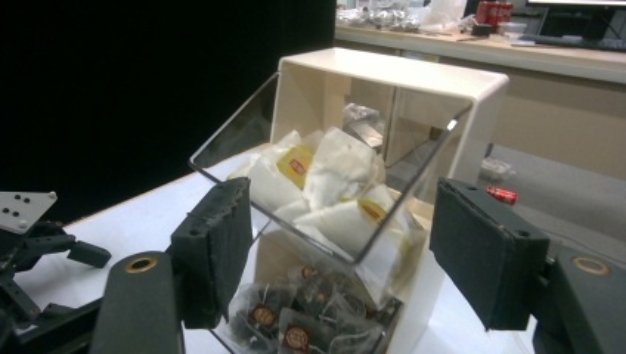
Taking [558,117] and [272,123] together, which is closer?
[272,123]

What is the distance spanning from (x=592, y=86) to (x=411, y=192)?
4.649 ft

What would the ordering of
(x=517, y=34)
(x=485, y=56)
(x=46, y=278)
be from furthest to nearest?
1. (x=517, y=34)
2. (x=485, y=56)
3. (x=46, y=278)

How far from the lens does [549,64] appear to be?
1172 mm

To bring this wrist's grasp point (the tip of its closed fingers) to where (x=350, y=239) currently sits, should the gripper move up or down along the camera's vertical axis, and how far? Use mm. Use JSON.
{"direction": "down", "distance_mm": 26}

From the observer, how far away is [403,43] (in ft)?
4.891

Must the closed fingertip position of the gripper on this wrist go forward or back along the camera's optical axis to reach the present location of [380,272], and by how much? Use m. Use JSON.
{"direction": "forward", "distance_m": 0.066}

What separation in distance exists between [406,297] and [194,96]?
1.267 metres

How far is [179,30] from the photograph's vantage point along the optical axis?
1135mm

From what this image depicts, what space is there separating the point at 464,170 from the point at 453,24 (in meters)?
1.716

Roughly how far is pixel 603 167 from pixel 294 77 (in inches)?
58.56

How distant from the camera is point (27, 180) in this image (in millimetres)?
932

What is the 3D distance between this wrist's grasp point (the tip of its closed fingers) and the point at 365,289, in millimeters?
88

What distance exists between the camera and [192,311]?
2.87 inches

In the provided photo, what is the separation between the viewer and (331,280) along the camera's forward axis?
11.49 inches

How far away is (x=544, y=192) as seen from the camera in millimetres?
1679

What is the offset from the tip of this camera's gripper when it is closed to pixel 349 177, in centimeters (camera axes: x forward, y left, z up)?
(8.5, -1.4, 0.6)

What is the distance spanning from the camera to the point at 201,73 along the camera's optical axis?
1265 mm

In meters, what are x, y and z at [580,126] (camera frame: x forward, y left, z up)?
(1.206, -1.017, 0.192)

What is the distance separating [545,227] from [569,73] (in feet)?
2.263

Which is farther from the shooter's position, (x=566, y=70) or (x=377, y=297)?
(x=566, y=70)

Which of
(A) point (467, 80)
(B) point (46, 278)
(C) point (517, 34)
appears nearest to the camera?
(A) point (467, 80)

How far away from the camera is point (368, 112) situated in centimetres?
25.7

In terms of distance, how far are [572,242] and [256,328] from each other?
63.77 inches

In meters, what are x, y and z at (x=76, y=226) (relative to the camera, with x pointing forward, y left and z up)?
(0.451, 0.335, -0.070)

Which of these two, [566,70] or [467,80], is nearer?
[467,80]

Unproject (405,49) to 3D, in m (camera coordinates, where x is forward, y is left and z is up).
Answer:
(1.511, -0.438, 0.602)
